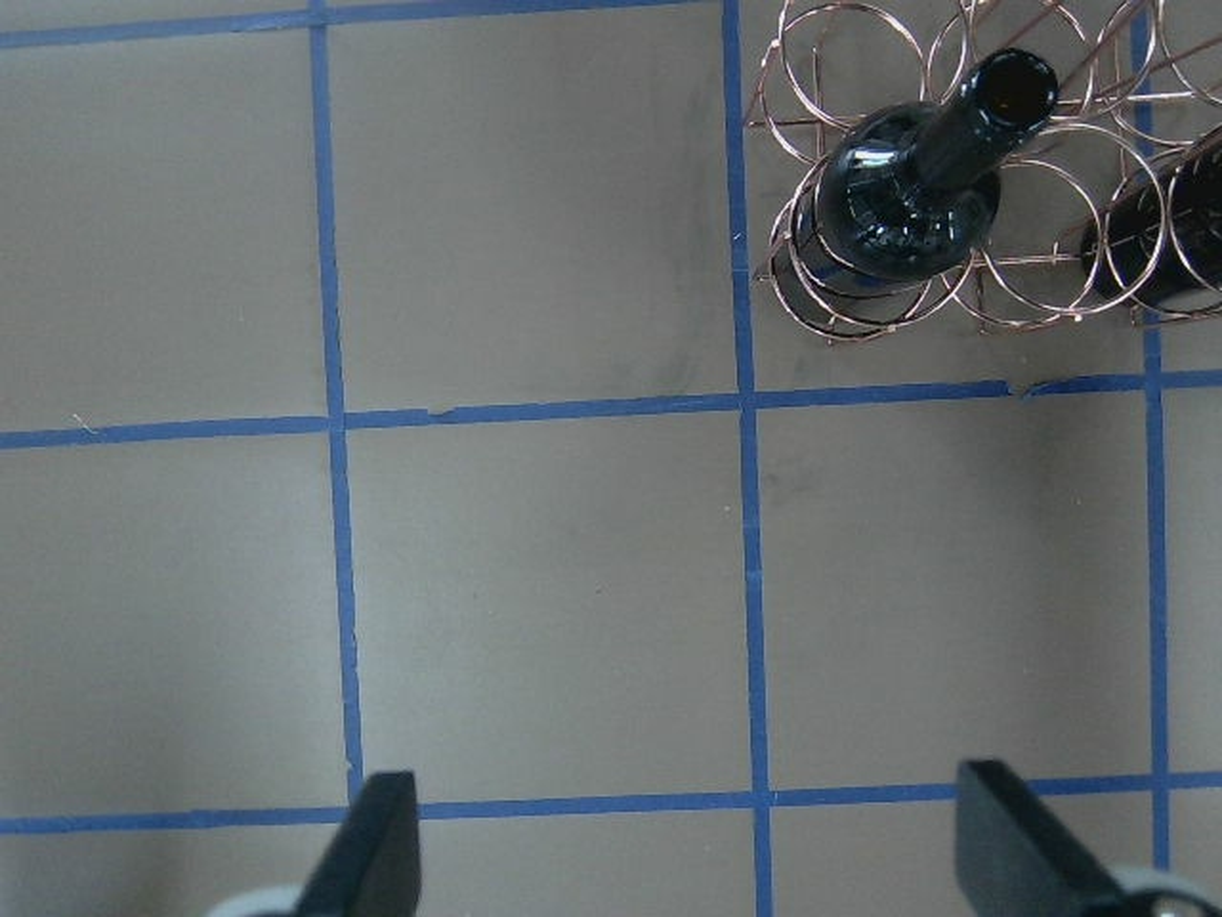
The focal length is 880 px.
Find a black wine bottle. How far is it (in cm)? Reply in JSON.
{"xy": [909, 186], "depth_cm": 33.5}
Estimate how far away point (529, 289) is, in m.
0.52
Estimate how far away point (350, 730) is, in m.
0.54
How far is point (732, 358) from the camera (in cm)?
52.2
